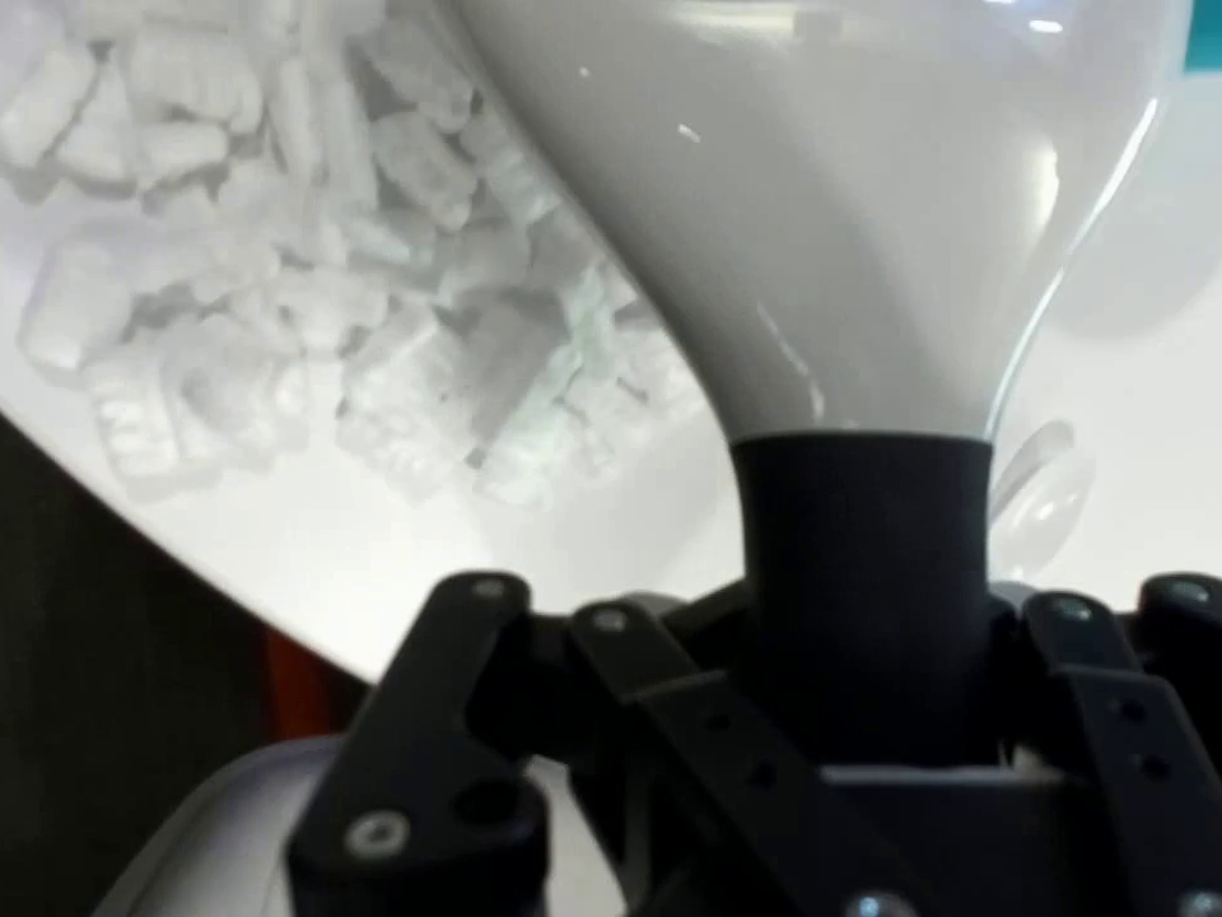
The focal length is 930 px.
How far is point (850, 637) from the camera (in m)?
0.12
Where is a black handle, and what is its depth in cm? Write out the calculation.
Location: (863, 573)
Edge pixels: (756, 602), (991, 597)
Span in the image = √((991 − 756)² + (602 − 597)²) = 235 px
Physical span ≈ 3.3 cm
Distance from the camera = focal length × physical span ÷ span in the image = 930 × 3.3 ÷ 235 = 13.1 cm
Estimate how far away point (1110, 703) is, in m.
0.10
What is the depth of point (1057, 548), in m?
0.35
